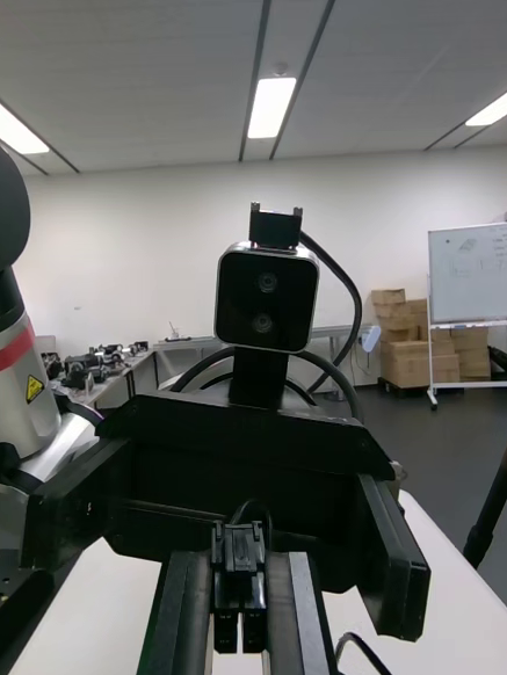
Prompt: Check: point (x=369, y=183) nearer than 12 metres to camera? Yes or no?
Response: Yes.

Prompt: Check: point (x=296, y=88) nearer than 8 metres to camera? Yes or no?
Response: Yes.

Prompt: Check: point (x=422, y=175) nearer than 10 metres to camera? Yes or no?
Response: Yes.

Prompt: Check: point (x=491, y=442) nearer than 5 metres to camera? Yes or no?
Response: Yes.

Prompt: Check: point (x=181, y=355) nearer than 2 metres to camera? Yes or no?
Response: No.

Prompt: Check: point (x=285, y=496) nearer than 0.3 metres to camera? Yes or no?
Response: Yes.

